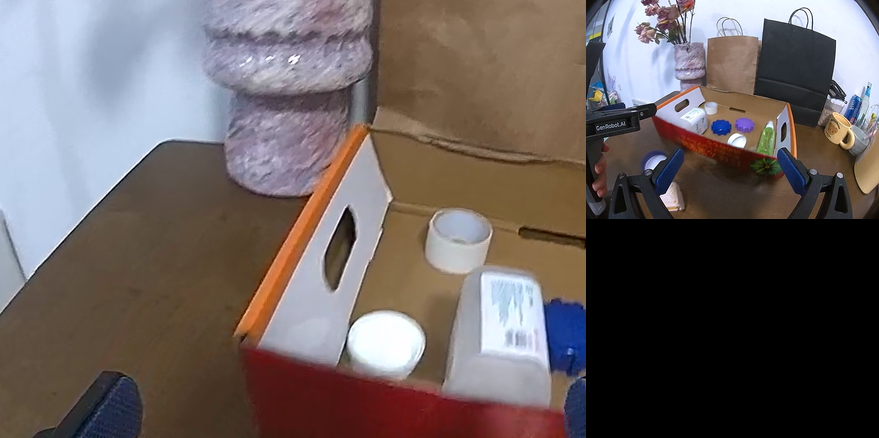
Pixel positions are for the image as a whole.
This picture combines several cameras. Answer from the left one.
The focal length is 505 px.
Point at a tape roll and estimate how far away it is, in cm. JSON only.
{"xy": [458, 240], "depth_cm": 34.9}
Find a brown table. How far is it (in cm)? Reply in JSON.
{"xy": [159, 281], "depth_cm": 31.3}
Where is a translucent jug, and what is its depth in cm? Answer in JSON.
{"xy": [502, 334], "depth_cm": 19.9}
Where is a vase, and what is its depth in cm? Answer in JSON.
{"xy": [286, 38], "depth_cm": 31.6}
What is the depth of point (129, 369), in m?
0.252
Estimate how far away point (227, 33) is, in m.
0.321
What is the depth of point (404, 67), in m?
0.389
